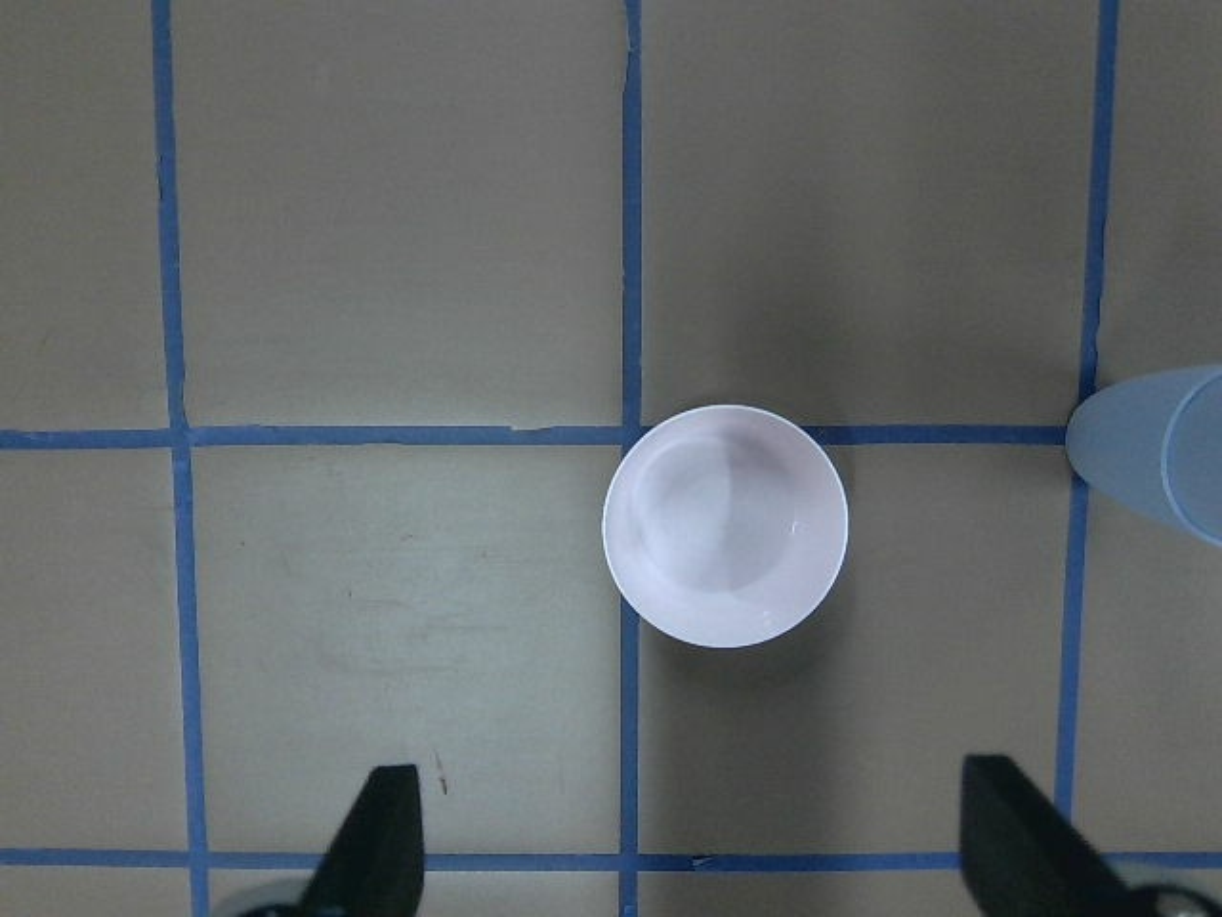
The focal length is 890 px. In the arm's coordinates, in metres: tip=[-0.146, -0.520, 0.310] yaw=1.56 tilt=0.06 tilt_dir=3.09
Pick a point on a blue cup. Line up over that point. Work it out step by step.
Blue cup: pixel (1142, 440)
Where the gripper would land: (643, 540)
Offset right in the image ~ 0.212 m
Offset up in the image ~ 0.051 m
Image right, in the arm's axes = (cos(yaw), sin(yaw)) = (cos(1.56), sin(1.56)) = (0.011, 1.000)
Image up, in the arm's axes = (-sin(yaw), cos(yaw)) = (-1.000, 0.011)
Move = offset right * image right + offset up * image up = 0.212 * (0.011, 1.000) + 0.051 * (-1.000, 0.011) = (-0.049, 0.213) m
Goal = tip + move = (-0.146, -0.520) + (-0.049, 0.213) = (-0.195, -0.307) m
Distance to move = sqrt((-0.049)**2 + 0.213**2) = 0.219 m
Lined up to begin with (within 0.02 m)? 0.219 >= 0.02, so no
